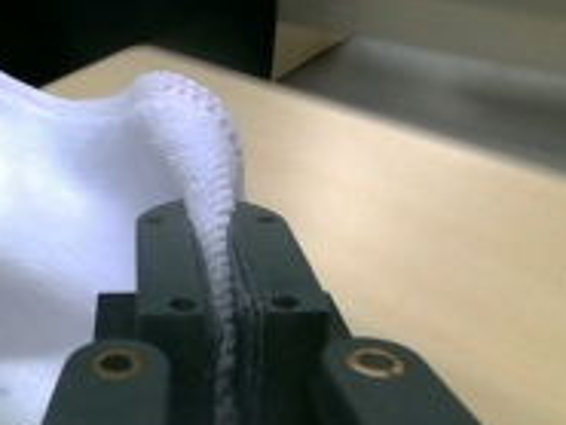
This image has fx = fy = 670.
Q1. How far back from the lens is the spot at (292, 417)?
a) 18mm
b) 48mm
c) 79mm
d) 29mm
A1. c)

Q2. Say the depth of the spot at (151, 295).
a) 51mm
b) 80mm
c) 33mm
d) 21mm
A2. b)

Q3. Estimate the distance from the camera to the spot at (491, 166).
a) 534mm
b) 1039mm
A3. a)

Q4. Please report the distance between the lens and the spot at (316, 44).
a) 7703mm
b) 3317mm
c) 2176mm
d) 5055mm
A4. c)

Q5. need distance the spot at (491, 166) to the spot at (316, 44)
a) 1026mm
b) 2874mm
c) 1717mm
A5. c)

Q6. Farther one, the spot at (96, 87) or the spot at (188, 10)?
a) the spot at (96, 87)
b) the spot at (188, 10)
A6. b)

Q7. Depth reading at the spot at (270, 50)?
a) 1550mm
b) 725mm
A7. a)

